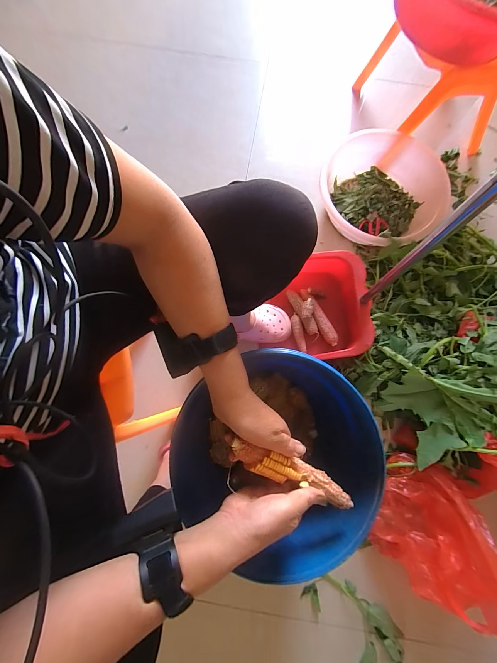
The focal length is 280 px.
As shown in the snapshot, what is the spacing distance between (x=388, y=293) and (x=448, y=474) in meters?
0.47

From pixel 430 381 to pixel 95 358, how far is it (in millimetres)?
713

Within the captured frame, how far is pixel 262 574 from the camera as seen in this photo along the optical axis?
0.37 m

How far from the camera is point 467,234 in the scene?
0.83 meters

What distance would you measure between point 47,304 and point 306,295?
24.56 inches

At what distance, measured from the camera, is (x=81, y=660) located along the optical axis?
0.744 feet

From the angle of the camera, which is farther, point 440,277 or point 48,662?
point 440,277

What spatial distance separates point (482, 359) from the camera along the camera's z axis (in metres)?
0.63

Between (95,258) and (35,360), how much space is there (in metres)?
0.14

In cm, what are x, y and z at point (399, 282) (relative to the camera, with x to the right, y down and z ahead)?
(42.4, -13.7, 78.1)

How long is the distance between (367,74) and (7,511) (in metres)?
1.40

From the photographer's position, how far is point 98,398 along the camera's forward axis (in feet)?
1.64

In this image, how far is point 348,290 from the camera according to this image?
74.6cm

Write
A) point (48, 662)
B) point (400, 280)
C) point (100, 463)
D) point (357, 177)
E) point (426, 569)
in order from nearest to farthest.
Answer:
point (48, 662)
point (100, 463)
point (426, 569)
point (400, 280)
point (357, 177)

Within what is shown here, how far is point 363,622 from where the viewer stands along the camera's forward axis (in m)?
0.70

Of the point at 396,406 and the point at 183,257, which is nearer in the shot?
the point at 183,257

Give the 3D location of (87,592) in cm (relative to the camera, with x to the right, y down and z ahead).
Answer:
(-14.6, 23.6, 25.2)

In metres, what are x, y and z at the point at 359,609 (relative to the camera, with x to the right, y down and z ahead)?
(0.279, 0.696, 0.698)

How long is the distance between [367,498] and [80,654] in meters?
0.36

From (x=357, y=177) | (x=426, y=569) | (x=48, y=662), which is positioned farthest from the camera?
(x=357, y=177)

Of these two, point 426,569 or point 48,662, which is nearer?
point 48,662

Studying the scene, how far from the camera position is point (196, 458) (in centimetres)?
66.2

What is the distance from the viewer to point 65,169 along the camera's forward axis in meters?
0.16
